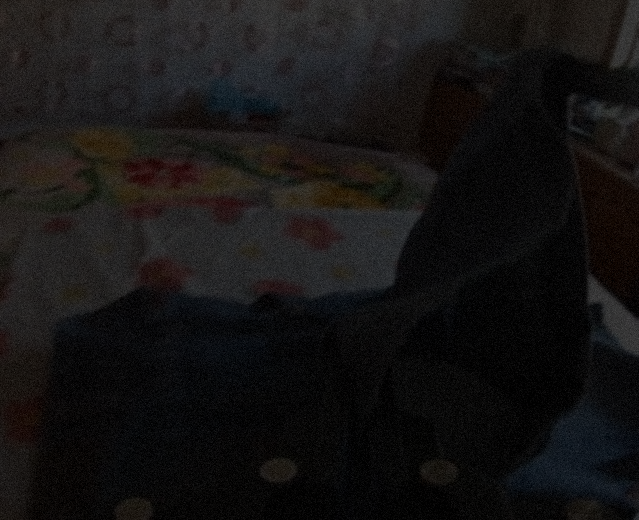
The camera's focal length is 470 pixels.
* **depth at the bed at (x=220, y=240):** 18.5 inches
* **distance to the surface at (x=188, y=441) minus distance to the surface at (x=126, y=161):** -38.1 inches
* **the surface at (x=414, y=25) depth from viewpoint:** 84.1 inches
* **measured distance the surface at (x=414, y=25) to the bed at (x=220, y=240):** 83.3 inches
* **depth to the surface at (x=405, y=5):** 81.1 inches
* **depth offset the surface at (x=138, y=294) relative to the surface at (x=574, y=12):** -61.7 inches
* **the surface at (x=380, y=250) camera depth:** 20.3 inches
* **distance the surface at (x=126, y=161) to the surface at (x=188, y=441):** 44.8 inches
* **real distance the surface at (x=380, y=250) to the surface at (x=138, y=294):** 11.3 inches
